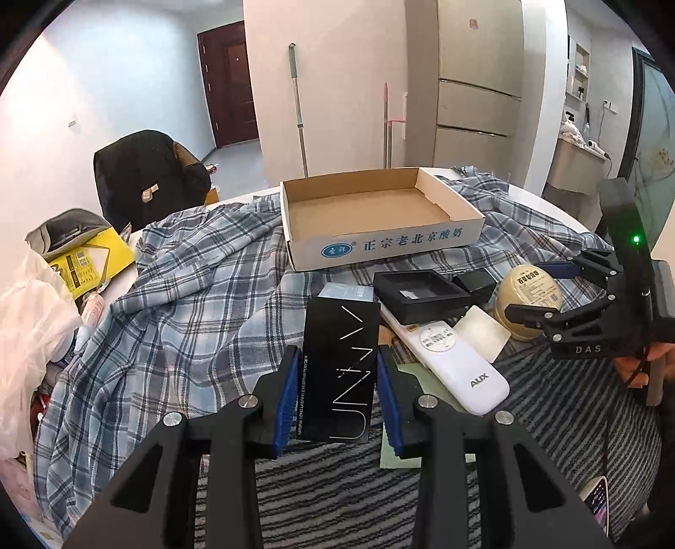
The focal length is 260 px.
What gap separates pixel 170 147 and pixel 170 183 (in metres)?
0.200

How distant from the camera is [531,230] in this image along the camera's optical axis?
31.0cm

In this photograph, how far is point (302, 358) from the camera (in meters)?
0.111

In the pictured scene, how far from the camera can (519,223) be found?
0.336 m

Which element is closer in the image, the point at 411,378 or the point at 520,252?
the point at 411,378

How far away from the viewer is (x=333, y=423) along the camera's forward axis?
4.00 inches

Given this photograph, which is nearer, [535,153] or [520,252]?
[520,252]

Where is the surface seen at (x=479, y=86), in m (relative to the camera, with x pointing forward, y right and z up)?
(0.845, 0.696, 0.971)

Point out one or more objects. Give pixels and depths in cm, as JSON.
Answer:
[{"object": "tin", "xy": [529, 292], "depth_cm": 19.6}, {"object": "black-draped chair", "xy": [148, 178], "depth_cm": 98.3}, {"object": "tall black box", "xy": [339, 368], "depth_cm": 11.0}, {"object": "open cardboard tray", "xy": [379, 220], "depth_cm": 35.6}]

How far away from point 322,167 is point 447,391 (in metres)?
1.671

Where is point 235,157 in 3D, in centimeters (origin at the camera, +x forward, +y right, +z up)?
(309.0, -141.8, 176.5)

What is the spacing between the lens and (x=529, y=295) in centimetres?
19.3

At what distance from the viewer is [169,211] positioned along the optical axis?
1.117 metres

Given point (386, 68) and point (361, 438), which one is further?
point (386, 68)

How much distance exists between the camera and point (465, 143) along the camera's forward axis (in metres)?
1.083

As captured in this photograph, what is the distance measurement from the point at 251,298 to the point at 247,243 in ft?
0.336

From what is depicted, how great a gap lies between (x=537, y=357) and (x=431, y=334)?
10.7 cm

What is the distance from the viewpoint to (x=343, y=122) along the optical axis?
4.566ft
